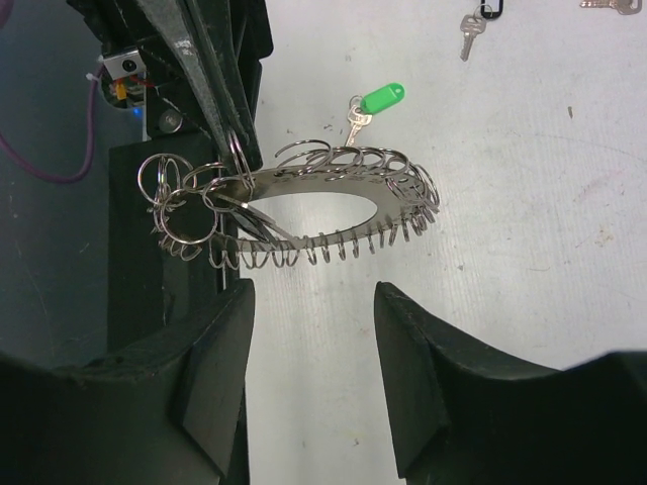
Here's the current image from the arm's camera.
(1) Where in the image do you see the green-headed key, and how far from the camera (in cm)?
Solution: (x=382, y=98), 41.6cm
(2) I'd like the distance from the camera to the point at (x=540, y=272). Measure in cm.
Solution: 36.2cm
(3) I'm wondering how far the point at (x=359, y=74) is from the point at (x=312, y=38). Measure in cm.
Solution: 7.4cm
